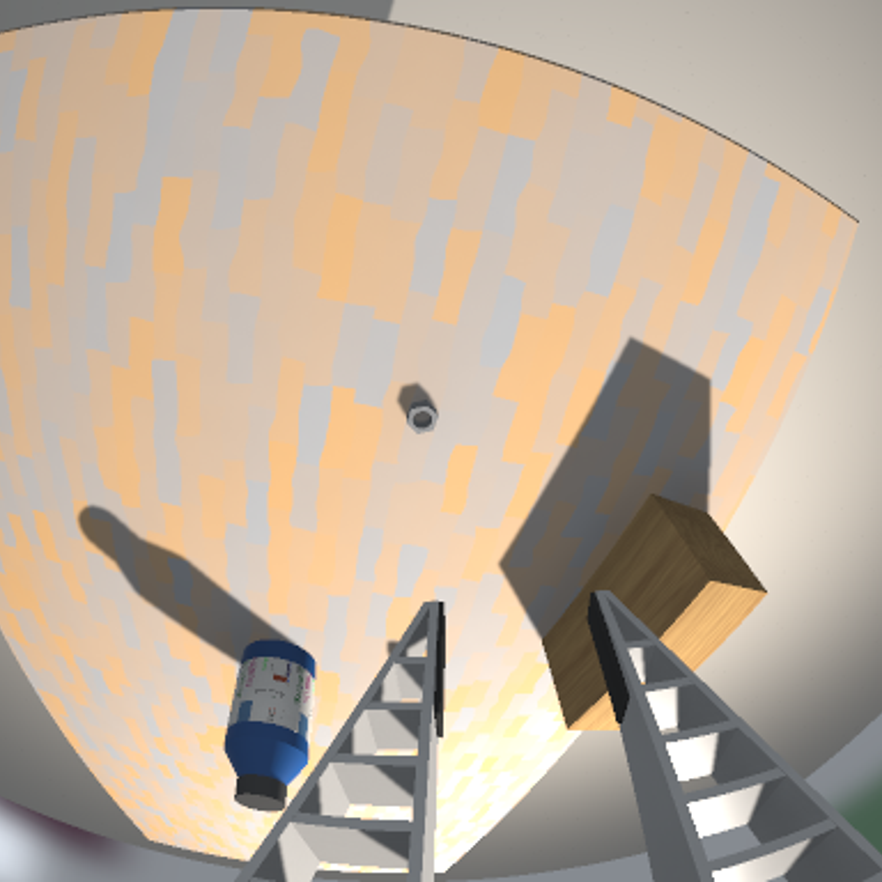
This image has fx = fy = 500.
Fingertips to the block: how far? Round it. ~16 centimeters
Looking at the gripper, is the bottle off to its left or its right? left
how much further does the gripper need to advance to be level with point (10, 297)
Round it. ~10 centimeters
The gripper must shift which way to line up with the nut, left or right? left
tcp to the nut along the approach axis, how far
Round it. ~13 centimeters
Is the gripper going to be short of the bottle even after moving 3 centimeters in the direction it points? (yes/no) yes
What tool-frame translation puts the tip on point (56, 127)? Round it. left by 19 centimeters, up by 15 centimeters, forward by 10 centimeters
